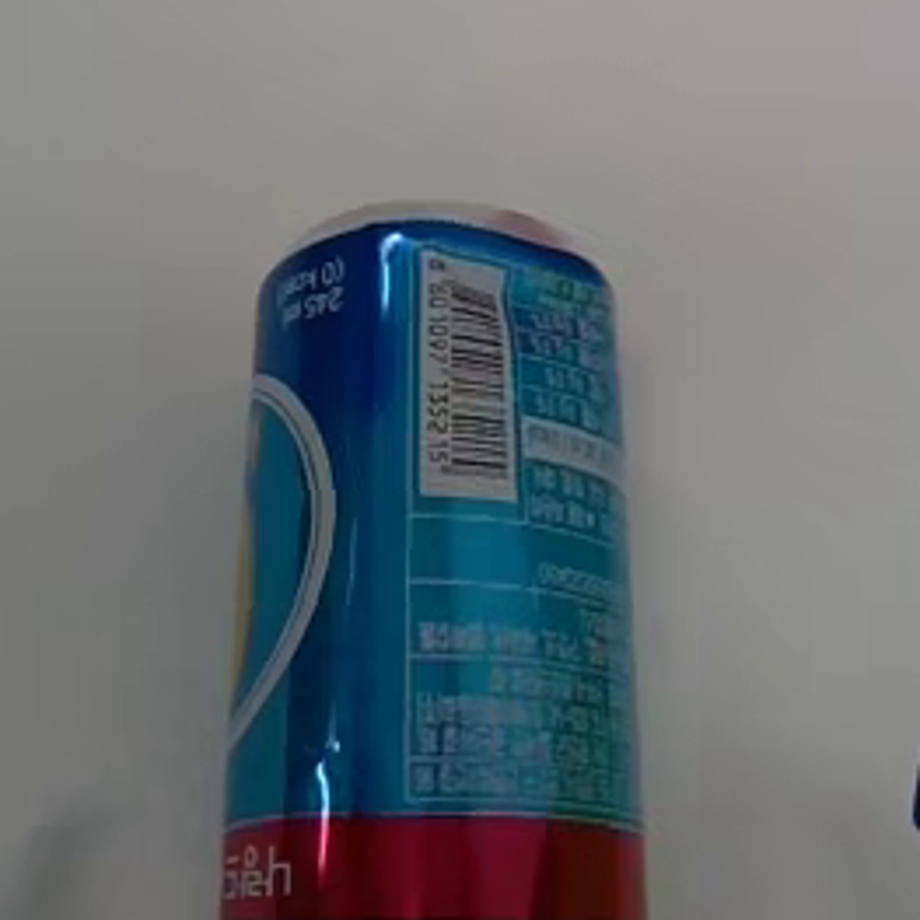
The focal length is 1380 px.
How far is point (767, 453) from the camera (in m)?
0.230
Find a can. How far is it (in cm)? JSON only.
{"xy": [432, 799], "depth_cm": 15.2}
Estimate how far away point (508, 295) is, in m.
0.179
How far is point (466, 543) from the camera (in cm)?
16.3
